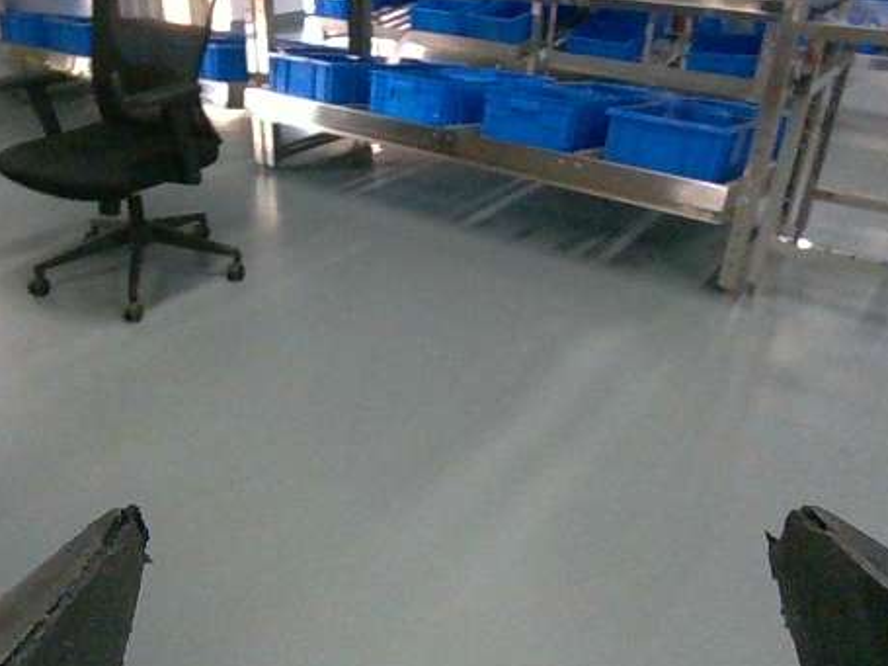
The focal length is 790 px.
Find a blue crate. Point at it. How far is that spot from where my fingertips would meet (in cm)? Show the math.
Where the fingertips would meet: at (456, 529), depth: about 10.1 cm
Blue crate: at (686, 139), depth: about 219.9 cm
Forward = object depth - fingertip depth = 219.9 - 10.1 = 209.8 cm
Right of the fingertips: about 83.0 cm
Down from the fingertips: about -61.9 cm
Distance = sqrt(forward^2 + right^2 + down^2) = sqrt(209.8^2 + 83.0^2 + (-61.9)^2) = 234.0 cm
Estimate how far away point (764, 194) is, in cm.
231.2
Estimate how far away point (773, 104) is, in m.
2.105
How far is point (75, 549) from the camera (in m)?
0.088
